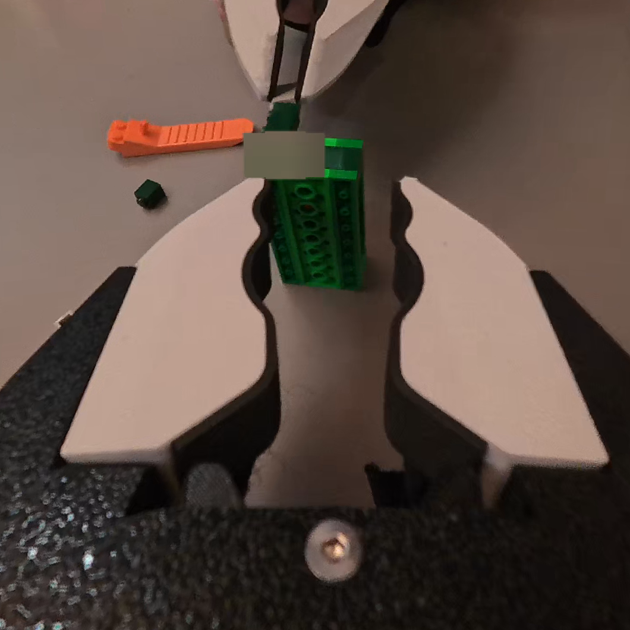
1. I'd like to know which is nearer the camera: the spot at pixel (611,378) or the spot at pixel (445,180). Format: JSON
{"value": "spot at pixel (611,378)"}
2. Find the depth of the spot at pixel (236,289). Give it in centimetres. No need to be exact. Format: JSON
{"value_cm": 9}
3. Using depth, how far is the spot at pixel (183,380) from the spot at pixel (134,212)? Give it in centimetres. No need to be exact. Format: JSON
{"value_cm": 17}
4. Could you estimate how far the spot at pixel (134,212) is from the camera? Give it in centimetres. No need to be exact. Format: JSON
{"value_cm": 22}
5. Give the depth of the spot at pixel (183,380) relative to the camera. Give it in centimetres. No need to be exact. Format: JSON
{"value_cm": 8}
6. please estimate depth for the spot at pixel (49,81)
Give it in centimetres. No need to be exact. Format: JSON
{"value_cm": 27}
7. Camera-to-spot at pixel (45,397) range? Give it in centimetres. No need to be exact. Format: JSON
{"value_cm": 7}
